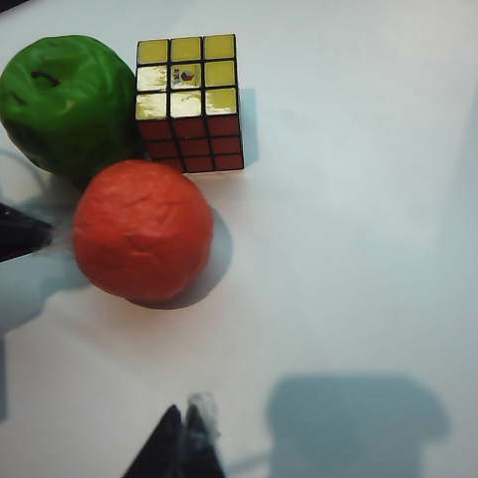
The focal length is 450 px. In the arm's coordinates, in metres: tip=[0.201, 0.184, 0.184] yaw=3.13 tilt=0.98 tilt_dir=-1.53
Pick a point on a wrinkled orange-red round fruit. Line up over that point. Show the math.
Wrinkled orange-red round fruit: pixel (143, 219)
Going straight down, the gripper lands at: (234, 433)
Offset right in the image ≈ -0.038 m
Offset up in the image ≈ 0.088 m
Image right, in the arm's axes = (cos(yaw), sin(yaw)) = (cos(3.13), sin(3.13)) = (-1.000, 0.012)
Image up, in the arm's axes = (-sin(yaw), cos(yaw)) = (-0.012, -1.000)
Move = offset right × image right + offset up × image up = -0.038 × (-1.000, 0.012) + 0.088 × (-0.012, -1.000) = (0.037, -0.088) m
Goal = tip + move = (0.201, 0.184) + (0.037, -0.088) = (0.238, 0.096) m
Distance to move = √(0.037² + (-0.088)²) = 0.095 m
Already lined up (within 0.02 m)? 0.095 ≥ 0.02, so no
